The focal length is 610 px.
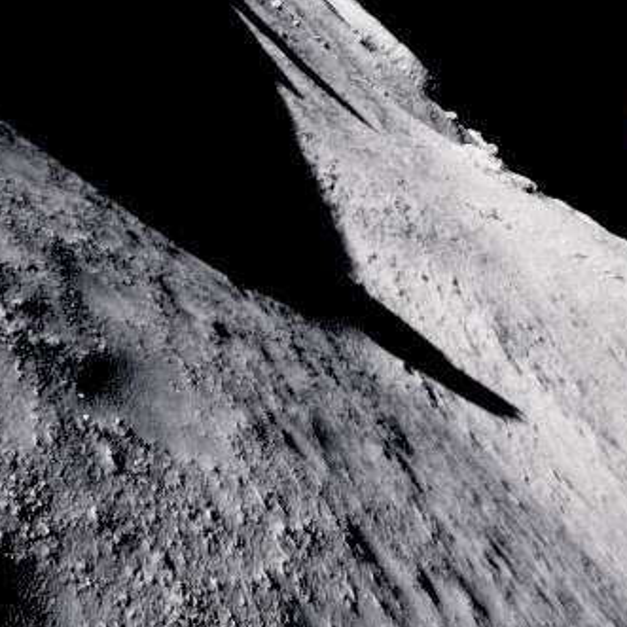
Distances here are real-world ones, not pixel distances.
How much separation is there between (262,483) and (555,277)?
5679 cm

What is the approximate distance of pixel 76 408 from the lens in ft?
13.2

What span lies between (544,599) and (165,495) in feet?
25.8

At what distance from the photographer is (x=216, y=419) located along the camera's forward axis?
227 inches

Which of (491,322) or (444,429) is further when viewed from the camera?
(491,322)

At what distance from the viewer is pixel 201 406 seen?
5.76 meters

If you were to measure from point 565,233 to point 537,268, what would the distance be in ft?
49.2

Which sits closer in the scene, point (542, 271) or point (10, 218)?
point (10, 218)

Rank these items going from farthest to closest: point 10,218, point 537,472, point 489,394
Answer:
point 489,394 > point 537,472 > point 10,218

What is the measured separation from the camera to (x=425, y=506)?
9.18m

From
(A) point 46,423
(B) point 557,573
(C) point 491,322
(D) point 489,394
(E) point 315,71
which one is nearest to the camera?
(A) point 46,423

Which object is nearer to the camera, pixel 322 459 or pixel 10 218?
pixel 10 218

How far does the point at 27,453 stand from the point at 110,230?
18.0ft

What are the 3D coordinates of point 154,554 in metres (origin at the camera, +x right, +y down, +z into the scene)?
(-0.93, 1.40, 3.49)

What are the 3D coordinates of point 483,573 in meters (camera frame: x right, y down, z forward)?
(2.27, 3.51, 8.54)

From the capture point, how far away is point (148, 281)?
304 inches

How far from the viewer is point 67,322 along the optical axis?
487 centimetres

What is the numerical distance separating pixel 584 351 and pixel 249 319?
117ft

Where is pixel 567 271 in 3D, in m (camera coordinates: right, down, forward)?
(23.67, -3.96, 59.51)

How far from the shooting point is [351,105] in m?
67.9

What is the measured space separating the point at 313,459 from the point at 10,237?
403 centimetres

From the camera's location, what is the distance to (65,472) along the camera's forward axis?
3.40m

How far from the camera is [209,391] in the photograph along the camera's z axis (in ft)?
20.4
